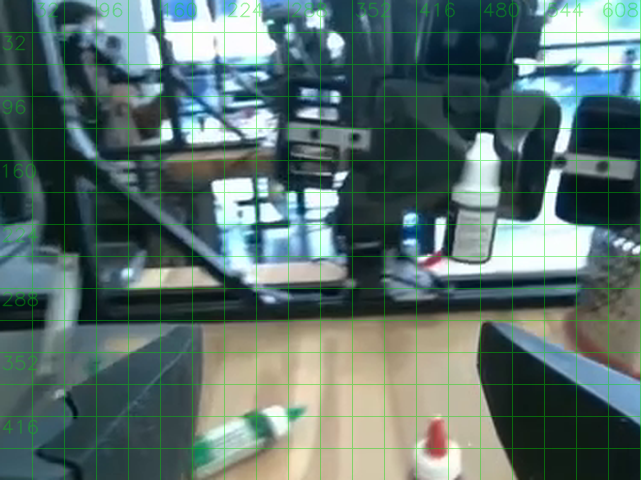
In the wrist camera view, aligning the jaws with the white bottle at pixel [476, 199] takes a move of 2.1 inches to the right and 0.2 inches up.
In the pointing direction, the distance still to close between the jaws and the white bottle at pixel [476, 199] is 3.9 inches.
